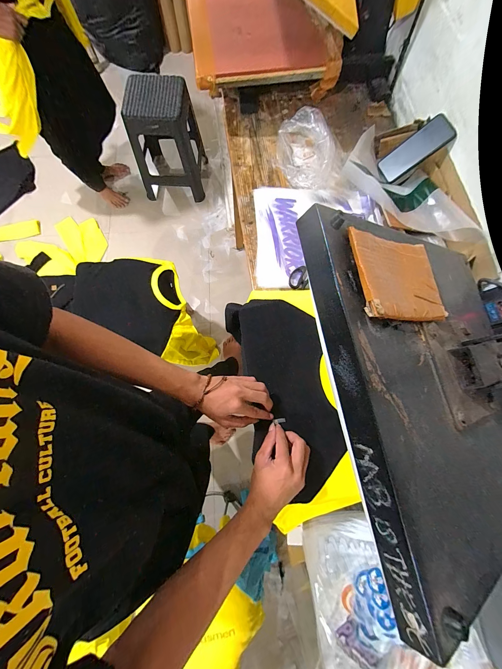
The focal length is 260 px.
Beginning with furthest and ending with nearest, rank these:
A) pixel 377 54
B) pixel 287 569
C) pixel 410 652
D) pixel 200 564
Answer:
pixel 287 569 > pixel 377 54 > pixel 410 652 > pixel 200 564

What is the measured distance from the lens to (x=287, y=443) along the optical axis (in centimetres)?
44.7

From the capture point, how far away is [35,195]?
1.579m

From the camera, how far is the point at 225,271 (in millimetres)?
1488

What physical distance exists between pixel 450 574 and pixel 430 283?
29.9 centimetres

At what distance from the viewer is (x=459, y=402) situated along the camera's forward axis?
0.305 metres

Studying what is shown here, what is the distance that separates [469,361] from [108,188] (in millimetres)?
1924

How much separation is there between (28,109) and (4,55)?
6.36 inches

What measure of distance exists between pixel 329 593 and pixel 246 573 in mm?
351

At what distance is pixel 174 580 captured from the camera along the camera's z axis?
0.347 m

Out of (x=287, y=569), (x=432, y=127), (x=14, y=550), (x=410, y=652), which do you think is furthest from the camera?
(x=287, y=569)

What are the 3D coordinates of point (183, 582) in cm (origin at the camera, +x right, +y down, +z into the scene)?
(-8.9, 32.4, 33.9)

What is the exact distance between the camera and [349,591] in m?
0.509

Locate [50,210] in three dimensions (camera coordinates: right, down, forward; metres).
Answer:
(-1.231, -0.761, 1.591)

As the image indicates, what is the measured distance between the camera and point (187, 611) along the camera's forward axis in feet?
1.034

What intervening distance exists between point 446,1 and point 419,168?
12.89 inches

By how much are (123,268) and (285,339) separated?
2.240 ft

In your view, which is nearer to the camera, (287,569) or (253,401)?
(253,401)

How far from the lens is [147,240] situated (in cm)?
152.7

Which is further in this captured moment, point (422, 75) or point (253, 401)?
point (422, 75)

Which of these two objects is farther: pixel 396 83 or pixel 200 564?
pixel 396 83

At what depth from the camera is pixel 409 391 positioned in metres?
0.269

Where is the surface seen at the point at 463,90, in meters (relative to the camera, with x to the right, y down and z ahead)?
(0.476, -0.547, 0.580)
